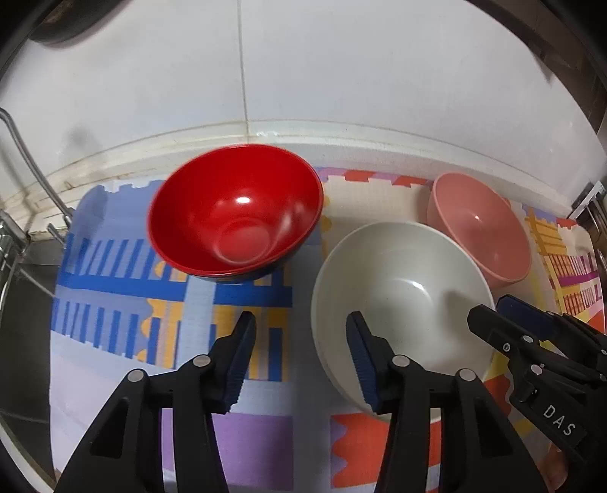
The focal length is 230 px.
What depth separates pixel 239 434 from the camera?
0.381 ft

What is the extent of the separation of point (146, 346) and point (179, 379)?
0.115m

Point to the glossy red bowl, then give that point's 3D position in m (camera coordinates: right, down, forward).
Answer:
(235, 212), at (-0.054, -0.037, 0.185)

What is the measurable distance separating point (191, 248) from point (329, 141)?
165mm

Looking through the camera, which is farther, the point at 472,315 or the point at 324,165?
the point at 324,165

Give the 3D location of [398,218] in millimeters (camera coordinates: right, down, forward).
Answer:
(94, -38, 208)

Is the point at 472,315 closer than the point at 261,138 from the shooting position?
Yes

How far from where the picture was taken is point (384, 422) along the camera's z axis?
4.80 inches

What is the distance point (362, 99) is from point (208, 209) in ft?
0.566

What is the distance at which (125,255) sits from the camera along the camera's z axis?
181mm

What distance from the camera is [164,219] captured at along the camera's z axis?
13.9 centimetres

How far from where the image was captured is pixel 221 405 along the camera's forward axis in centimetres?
6.2

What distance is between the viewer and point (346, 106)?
186mm

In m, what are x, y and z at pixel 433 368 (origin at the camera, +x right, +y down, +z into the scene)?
(0.094, 0.079, 0.132)

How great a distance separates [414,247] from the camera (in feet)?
0.485

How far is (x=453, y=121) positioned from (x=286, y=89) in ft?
0.595

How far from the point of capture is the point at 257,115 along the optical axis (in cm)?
19.3

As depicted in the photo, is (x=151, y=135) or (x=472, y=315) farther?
(x=151, y=135)
